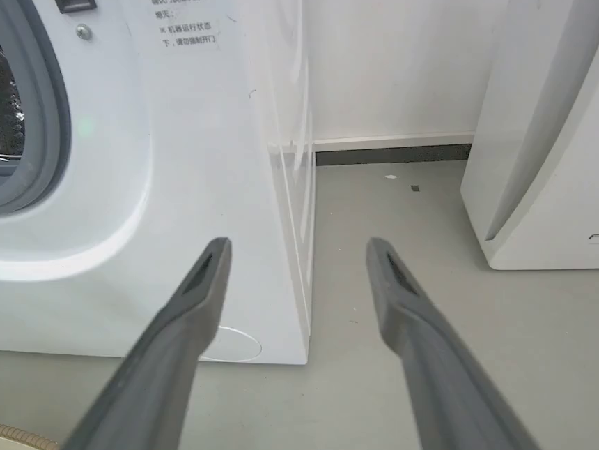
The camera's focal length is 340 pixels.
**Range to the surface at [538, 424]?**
426 mm

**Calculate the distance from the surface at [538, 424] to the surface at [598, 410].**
83 mm

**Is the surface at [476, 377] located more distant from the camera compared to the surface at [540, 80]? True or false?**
false

